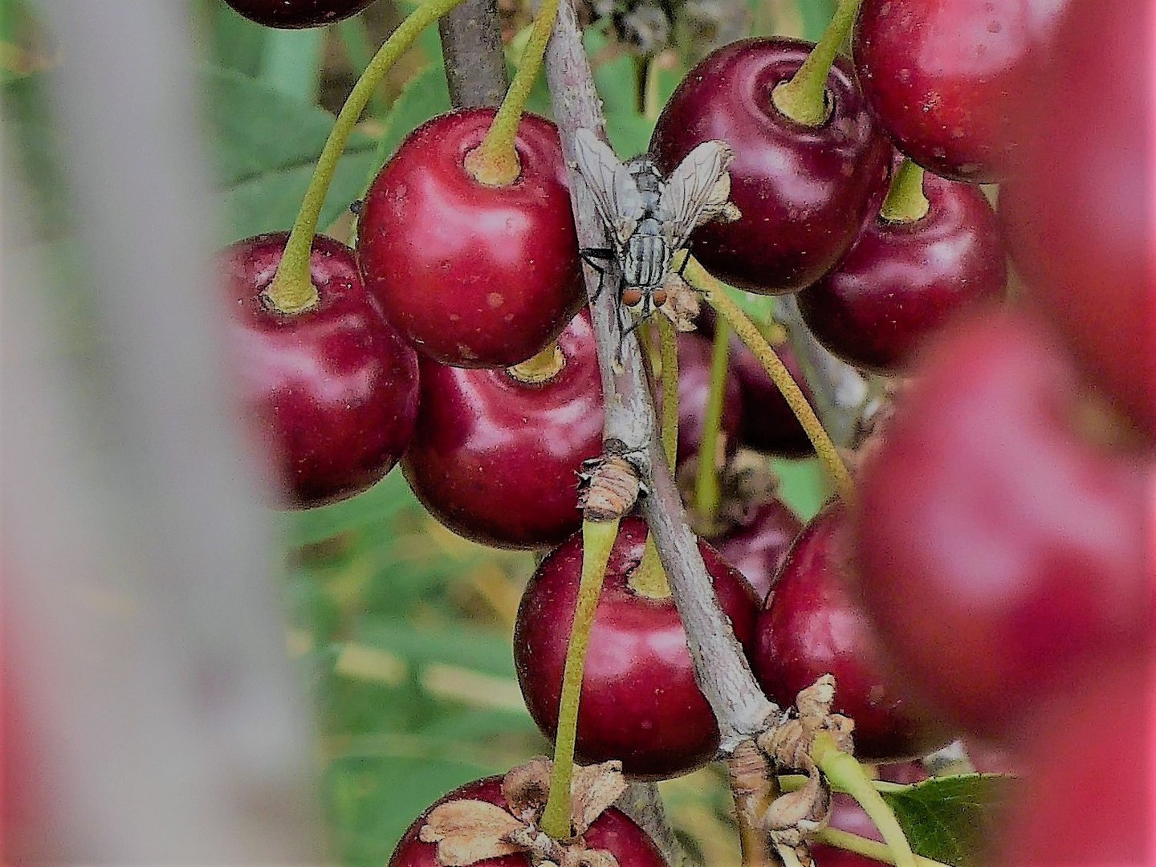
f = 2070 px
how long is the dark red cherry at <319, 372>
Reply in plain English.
The actual length of the dark red cherry at <319, 372> is close to 2 cm.
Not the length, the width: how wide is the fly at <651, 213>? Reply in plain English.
The physical width of the fly at <651, 213> comes out to 1 cm.
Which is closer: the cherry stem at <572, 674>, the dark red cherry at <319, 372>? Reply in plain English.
Of the dark red cherry at <319, 372> and the cherry stem at <572, 674>, the one nearer the lens is the cherry stem.
